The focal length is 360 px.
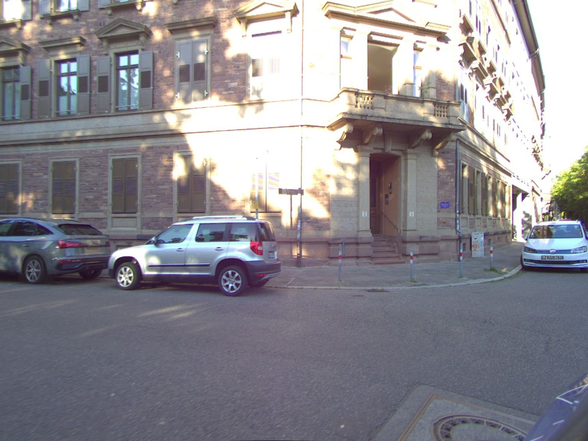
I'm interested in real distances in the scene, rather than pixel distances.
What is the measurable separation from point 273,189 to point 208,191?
2405mm

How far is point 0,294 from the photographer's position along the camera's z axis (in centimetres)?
697

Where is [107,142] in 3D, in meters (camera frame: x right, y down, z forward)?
(-7.19, -2.90, 13.67)

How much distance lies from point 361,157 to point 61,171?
38.3 ft

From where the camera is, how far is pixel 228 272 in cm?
770

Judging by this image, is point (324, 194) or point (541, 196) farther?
point (541, 196)

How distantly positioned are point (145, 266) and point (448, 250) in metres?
11.1

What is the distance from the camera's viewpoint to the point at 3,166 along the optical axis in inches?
576

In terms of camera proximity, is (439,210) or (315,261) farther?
(439,210)

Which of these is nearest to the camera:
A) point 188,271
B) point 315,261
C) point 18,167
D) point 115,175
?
point 188,271

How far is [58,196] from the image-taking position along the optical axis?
555 inches

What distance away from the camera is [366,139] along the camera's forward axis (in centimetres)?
1255

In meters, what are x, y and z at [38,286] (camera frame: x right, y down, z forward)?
(-5.85, 1.46, 8.07)

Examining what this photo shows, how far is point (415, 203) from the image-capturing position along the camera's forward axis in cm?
1348

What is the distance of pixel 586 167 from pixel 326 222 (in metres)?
37.6

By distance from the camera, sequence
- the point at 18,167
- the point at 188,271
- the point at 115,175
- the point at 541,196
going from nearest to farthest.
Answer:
1. the point at 188,271
2. the point at 115,175
3. the point at 18,167
4. the point at 541,196

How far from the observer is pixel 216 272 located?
25.3 ft

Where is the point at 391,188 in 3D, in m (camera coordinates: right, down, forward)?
(3.72, -1.19, 14.26)

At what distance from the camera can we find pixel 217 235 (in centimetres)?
778

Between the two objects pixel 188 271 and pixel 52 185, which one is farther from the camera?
pixel 52 185

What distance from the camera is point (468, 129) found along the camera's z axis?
15691 mm

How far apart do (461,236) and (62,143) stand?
16.2 meters

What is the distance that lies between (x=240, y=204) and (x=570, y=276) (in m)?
9.96
